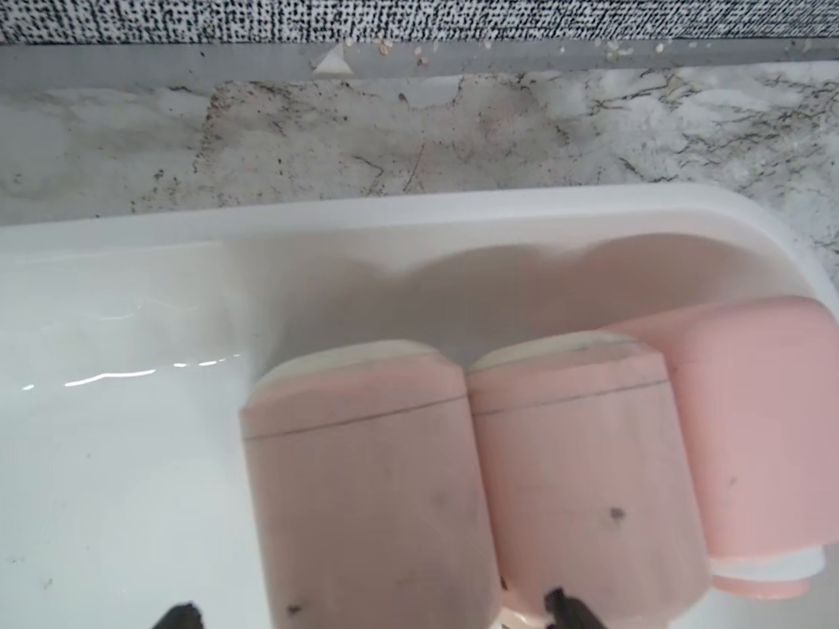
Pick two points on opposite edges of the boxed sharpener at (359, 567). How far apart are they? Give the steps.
Physical size ~ 5.0 cm
Endpoints: (265, 582), (493, 546)
Apparent size = sqrt((493 - 265)**2 + (582 - 546)**2) = 231 px
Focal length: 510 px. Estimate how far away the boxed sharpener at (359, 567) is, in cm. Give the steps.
Depth = focal length * physical size / apparent size = 510 * 5.0 / 231 = 11.0 cm
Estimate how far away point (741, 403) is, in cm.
13.3
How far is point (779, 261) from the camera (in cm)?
16.2
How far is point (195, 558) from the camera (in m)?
0.173
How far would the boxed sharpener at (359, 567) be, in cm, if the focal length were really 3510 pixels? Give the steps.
Depth = focal length * physical size / apparent size = 3510 * 5.0 / 231 = 76.0 cm
